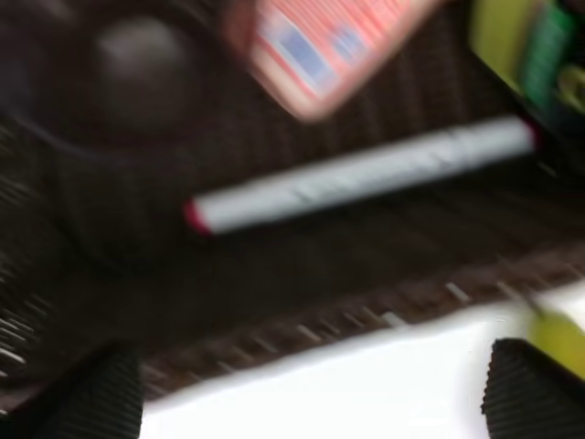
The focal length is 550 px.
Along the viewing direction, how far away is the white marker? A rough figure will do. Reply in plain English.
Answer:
Its depth is about 10 in.
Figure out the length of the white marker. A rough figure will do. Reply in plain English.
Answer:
Looks like 6 in.
